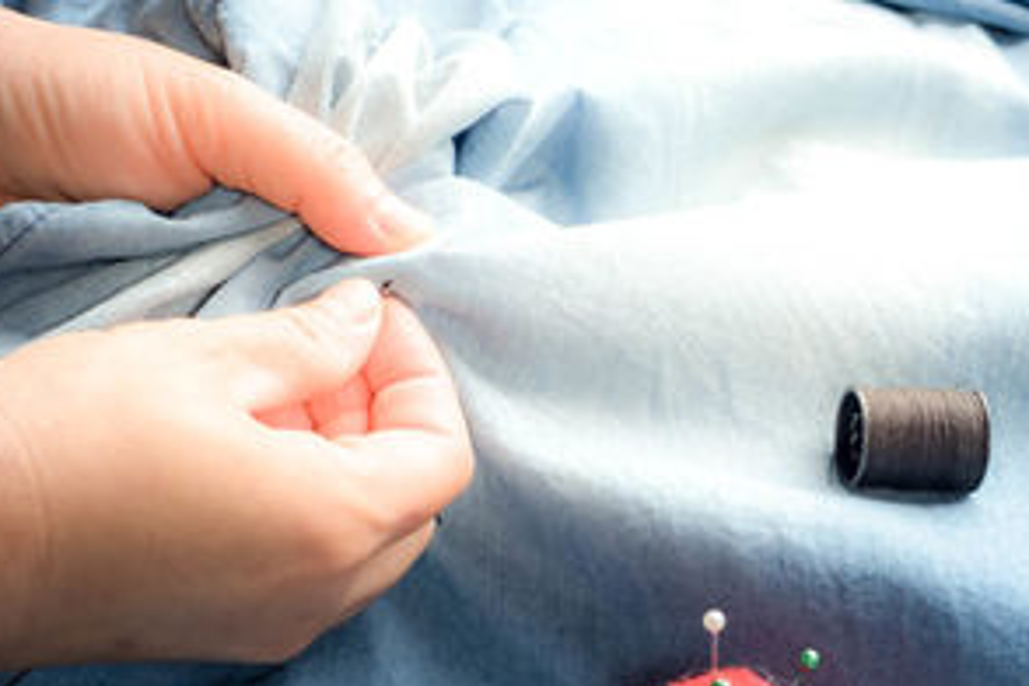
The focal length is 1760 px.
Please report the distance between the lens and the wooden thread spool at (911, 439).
43.7 cm
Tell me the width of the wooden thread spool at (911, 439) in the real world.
2.5 cm
